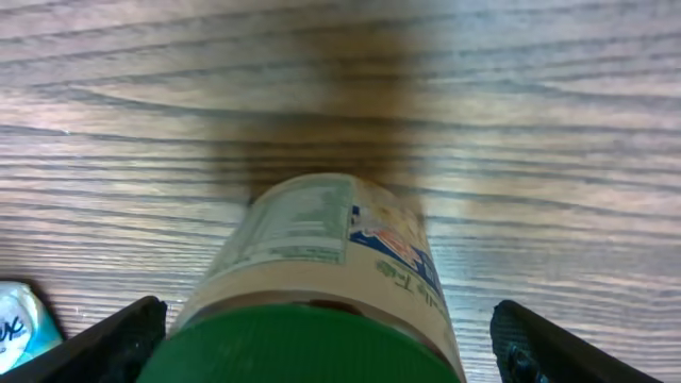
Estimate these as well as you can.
<question>How far does the green lid @ (298,348) lie from the point of view of this shot? Report lengths in m. Return JSON.</question>
<answer>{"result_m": 0.052}</answer>
<question>Give the lateral move that would center the gripper on the green lid @ (298,348). Report lengths in m. Return JSON. Positive means right.</question>
<answer>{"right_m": -0.005}</answer>
